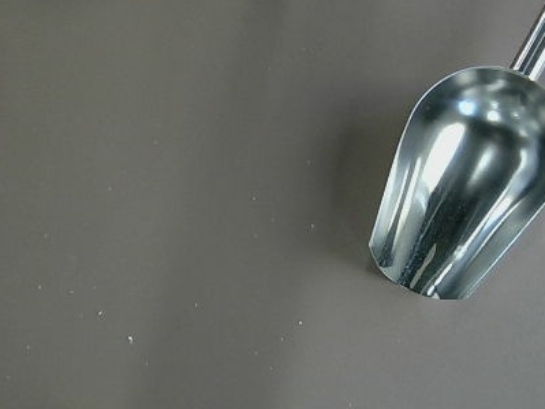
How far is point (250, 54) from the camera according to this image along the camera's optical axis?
0.434 metres

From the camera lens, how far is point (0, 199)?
454 mm

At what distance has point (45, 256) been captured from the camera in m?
0.446

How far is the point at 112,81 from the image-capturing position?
44.8 centimetres

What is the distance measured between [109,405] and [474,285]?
25.2 centimetres

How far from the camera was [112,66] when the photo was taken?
0.449 meters

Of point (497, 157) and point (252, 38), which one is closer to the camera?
point (497, 157)

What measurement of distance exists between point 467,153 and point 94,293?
263 millimetres

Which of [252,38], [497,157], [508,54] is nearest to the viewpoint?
[497,157]

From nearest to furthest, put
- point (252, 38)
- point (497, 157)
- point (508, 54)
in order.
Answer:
point (497, 157) → point (508, 54) → point (252, 38)

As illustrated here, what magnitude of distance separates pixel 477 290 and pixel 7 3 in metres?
0.378

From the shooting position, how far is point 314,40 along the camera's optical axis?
16.84 inches

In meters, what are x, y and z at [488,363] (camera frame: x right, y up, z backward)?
(0.138, -0.102, -0.394)

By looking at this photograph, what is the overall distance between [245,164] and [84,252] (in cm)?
12.4

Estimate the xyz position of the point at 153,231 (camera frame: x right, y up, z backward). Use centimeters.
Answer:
(-7.9, -1.8, -43.6)

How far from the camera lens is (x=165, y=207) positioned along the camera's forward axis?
0.435 m

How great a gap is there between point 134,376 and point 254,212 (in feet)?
0.442

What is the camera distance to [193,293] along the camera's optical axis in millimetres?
428

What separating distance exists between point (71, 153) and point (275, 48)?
0.514 feet

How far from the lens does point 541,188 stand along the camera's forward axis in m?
0.367

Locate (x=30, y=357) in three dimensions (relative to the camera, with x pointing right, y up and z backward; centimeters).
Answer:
(-16.2, -10.3, -44.2)

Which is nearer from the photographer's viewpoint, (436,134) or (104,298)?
(436,134)
